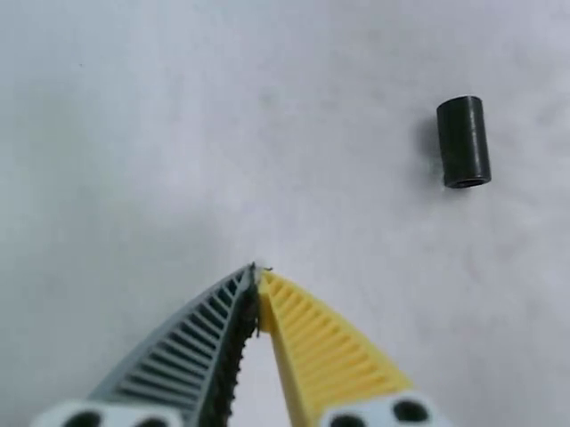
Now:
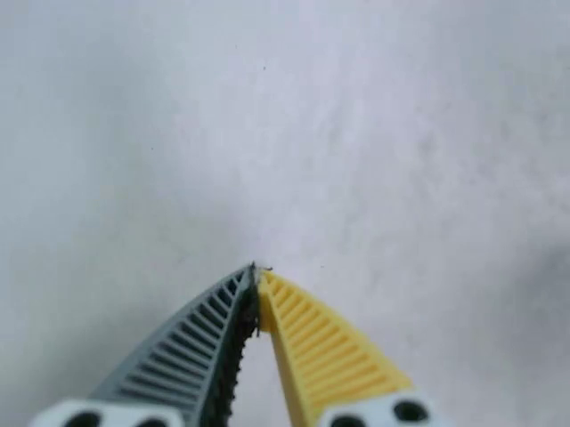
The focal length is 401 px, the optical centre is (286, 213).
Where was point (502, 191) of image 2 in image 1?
[350, 126]
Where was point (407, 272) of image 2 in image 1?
[279, 232]
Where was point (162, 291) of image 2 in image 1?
[42, 326]
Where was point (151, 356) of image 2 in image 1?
on the gripper
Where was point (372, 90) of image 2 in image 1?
[202, 60]
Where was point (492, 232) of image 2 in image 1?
[349, 169]
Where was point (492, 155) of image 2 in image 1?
[332, 93]
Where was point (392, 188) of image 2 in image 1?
[245, 154]
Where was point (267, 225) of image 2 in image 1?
[131, 227]
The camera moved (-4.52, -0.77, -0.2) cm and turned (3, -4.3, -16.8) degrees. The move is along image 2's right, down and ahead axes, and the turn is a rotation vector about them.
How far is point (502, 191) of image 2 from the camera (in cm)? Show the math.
In image 1: (350, 126)
Lens distortion: small
Without the rotation = (350, 126) rotated by (-3, 4.3, 16.8) degrees = (400, 173)
Parallax in x = 400 - 502 = -102 px
Pixels from centre = 400 - 286 = 114 px
Depth = (focal length * move right - pixels from centre * move ahead) / parallax = (401 * (-4.52) - 114 * (-0.2)) / (-102) = (-1812.52 - (-22.8)) / (-102) = -1789.72 / (-102) = 17.5 cm
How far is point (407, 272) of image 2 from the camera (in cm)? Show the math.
In image 1: (279, 232)
Lens distortion: small
Without the rotation = (279, 232) rotated by (-3, 4.3, 16.8) degrees = (300, 254)
Parallax in x = 300 - 407 = -107 px
Pixels from centre = 300 - 286 = 14 px
Depth = (focal length * move right - pixels from centre * move ahead) / parallax = (401 * (-4.52) - 14 * (-0.2)) / (-107) = (-1812.52 - (-2.8)) / (-107) = -1809.72 / (-107) = 16.9 cm
